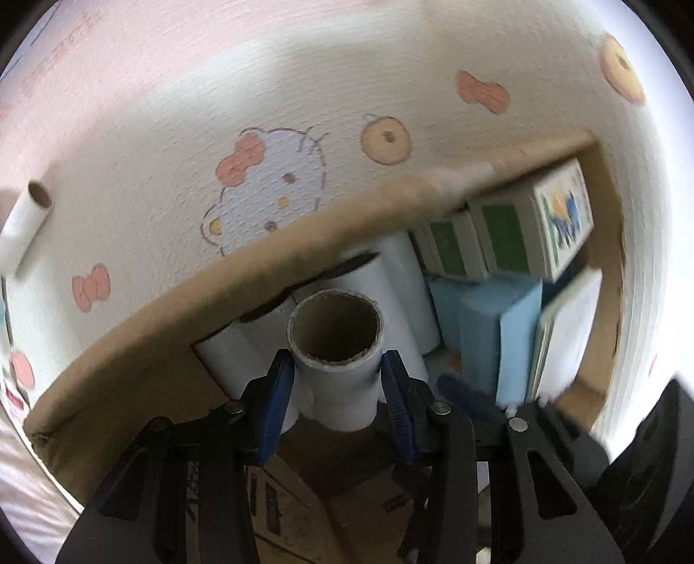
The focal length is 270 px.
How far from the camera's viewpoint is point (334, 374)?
0.331ft

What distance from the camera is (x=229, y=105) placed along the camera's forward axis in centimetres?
17.7

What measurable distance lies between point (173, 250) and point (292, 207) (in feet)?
0.353

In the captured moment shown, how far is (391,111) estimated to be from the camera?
0.221 metres

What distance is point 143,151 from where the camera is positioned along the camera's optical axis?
160 mm

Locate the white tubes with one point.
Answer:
(404,300)

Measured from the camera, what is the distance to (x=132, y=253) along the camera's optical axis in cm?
17.2

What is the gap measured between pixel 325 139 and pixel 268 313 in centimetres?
15.8

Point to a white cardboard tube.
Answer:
(336, 347)

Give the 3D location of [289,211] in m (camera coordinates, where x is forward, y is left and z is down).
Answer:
(0.213, 0.044, -0.064)

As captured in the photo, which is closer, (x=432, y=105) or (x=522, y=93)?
(x=522, y=93)

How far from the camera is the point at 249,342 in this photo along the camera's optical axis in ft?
0.564

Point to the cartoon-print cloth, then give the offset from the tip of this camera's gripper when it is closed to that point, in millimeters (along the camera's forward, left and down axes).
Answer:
[260,134], offset (62, 71, -167)

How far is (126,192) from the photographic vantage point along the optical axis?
0.530 feet

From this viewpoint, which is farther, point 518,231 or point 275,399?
point 518,231

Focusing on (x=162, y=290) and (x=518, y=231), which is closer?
(x=518, y=231)

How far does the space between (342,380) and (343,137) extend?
208 millimetres

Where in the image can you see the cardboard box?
(143, 347)

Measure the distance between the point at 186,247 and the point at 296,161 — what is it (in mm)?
117

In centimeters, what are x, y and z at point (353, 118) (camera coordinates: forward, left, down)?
(21.4, -1.0, -16.1)

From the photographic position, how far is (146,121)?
15.4 centimetres
